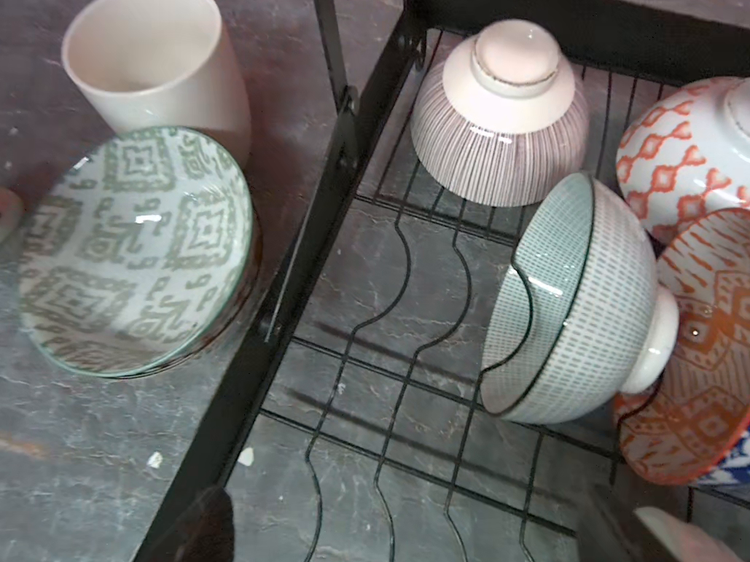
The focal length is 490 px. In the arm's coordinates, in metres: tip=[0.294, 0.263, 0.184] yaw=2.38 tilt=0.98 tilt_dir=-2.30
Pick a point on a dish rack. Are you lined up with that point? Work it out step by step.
Dish rack: pixel (463, 487)
Spot straight below the gripper: (413, 525)
Gap right in the image ≈ 0.025 m
Gap up in the image ≈ 0.014 m
Image right, in the arm's axes = (cos(yaw), sin(yaw)) = (cos(2.38), sin(2.38)) = (-0.724, 0.690)
Image up, in the arm's axes = (-sin(yaw), cos(yaw)) = (-0.690, -0.724)
Move = gap right × image right + gap up × image up = 0.025 × (-0.724, 0.690) + 0.014 × (-0.690, -0.724) = (-0.028, 0.007) m
Target = tip + move = (0.294, 0.263) + (-0.028, 0.007) = (0.266, 0.270) m
Length of the move = √((-0.028)² + 0.007²) = 0.029 m
Lined up (within 0.02 m)? 0.029 ≥ 0.02, so no
